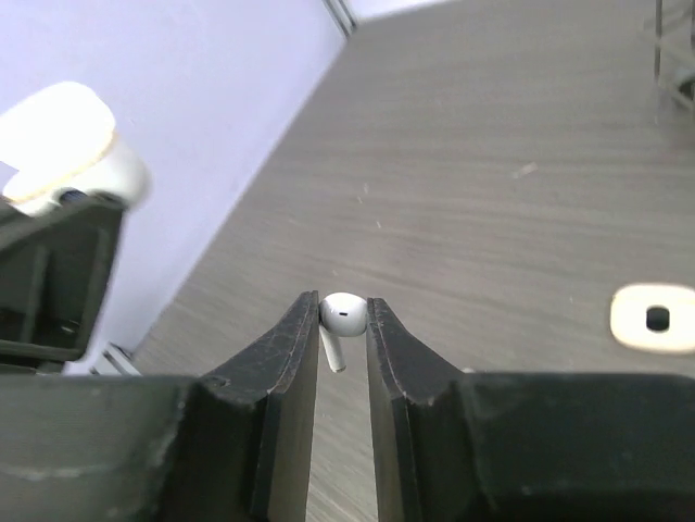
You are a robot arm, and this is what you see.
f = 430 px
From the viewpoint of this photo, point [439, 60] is 58.6 centimeters away.
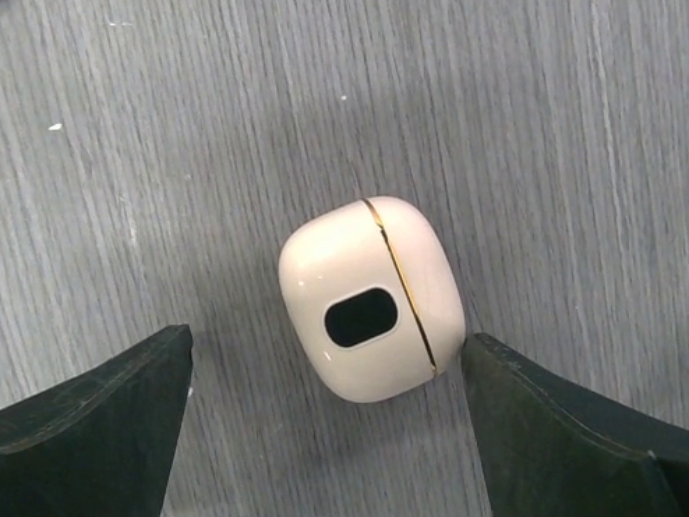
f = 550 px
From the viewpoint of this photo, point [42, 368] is 14.9 centimeters away.
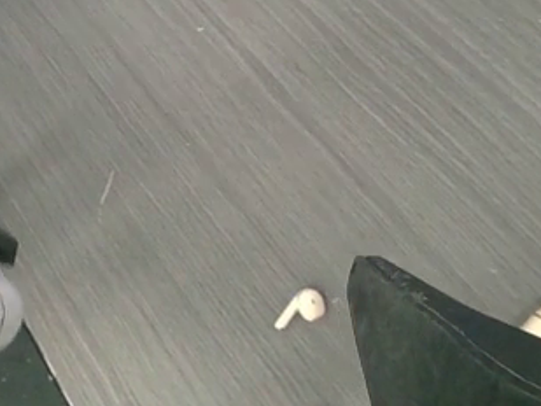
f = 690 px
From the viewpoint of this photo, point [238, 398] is 40.0 centimeters away.
